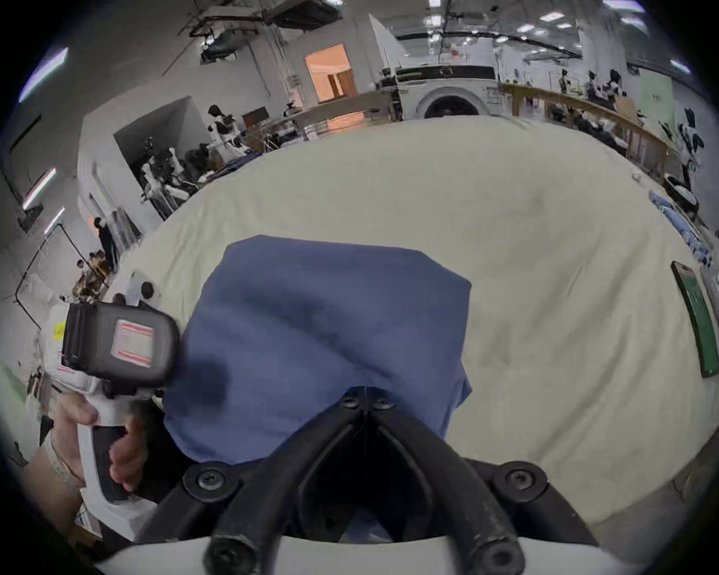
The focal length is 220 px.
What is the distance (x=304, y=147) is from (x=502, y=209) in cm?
85.3

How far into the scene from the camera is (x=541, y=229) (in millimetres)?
180

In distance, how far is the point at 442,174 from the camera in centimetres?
29.9

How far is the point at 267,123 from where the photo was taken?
4.205m

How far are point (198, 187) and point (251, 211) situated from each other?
3066 millimetres

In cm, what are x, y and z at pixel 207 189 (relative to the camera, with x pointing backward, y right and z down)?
(-85.1, -73.5, -47.4)

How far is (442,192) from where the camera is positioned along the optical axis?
0.262 meters

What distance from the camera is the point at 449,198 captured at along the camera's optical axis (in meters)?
0.250

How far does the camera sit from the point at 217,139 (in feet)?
8.664

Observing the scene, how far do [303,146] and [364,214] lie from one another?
0.780 meters

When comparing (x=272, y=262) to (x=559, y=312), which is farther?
(x=272, y=262)

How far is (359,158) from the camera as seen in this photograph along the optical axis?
1.445 feet

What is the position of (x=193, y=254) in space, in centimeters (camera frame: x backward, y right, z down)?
(-35.8, -32.8, -6.7)

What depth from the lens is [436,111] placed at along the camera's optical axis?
1.015 m

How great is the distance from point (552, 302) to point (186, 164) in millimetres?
5479

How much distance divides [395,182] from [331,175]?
0.157 metres

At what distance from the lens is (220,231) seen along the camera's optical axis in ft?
1.234

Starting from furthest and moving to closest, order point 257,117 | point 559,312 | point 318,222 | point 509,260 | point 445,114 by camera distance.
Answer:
point 257,117
point 445,114
point 318,222
point 509,260
point 559,312

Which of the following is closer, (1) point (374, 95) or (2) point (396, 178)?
(2) point (396, 178)

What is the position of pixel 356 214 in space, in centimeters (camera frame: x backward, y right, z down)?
(-26.9, -0.4, -9.1)

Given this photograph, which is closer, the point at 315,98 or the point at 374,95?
the point at 374,95

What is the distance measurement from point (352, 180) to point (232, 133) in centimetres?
401.2

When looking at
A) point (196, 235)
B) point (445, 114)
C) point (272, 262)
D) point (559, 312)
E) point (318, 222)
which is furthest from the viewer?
point (445, 114)
